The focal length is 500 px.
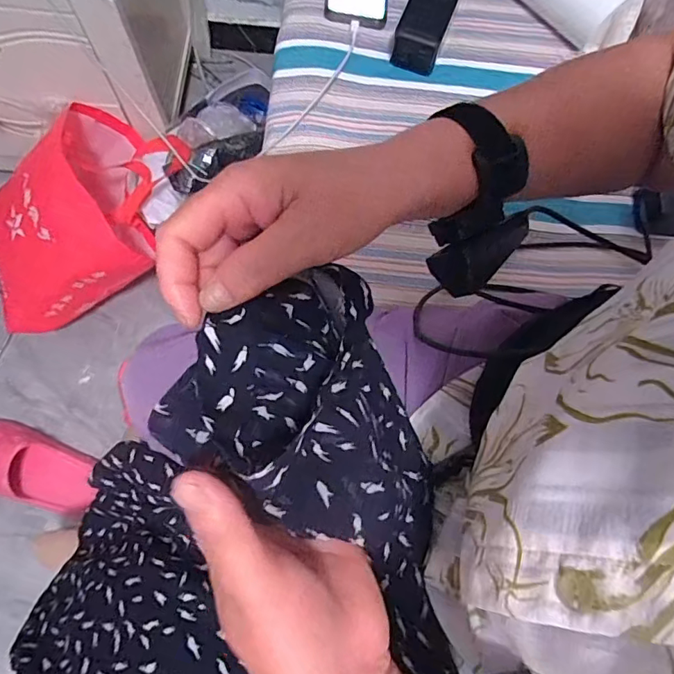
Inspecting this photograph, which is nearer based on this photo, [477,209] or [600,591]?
[600,591]

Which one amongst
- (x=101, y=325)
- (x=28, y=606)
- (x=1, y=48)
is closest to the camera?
(x=1, y=48)

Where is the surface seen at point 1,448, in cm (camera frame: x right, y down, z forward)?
(-57.0, 18.5, 87.1)

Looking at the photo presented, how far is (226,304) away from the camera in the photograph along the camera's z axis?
0.230 meters

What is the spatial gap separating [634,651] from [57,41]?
92.9 cm

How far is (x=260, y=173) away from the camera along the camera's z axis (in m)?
0.217

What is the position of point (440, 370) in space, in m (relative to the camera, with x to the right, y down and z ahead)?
(0.080, 0.024, 0.385)

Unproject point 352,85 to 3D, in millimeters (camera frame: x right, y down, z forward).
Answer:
(18, -295, 557)

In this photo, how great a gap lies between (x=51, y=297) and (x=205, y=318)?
0.760 metres

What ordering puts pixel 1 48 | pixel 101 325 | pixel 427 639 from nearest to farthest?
pixel 427 639
pixel 1 48
pixel 101 325

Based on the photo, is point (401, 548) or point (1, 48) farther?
point (1, 48)

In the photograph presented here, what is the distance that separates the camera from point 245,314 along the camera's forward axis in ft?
0.766

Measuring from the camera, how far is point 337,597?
22.4 cm

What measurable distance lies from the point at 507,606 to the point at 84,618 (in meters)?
0.359

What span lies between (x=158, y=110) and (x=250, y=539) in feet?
2.760

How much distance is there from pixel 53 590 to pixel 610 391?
0.542m

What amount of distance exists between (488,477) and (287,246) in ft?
0.494

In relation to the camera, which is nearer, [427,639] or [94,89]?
[427,639]

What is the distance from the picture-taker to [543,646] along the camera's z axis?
18.6 centimetres

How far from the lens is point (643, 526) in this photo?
0.172 m

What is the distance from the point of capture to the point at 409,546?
0.349 meters

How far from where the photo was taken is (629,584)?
0.172 meters

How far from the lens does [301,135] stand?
537 millimetres
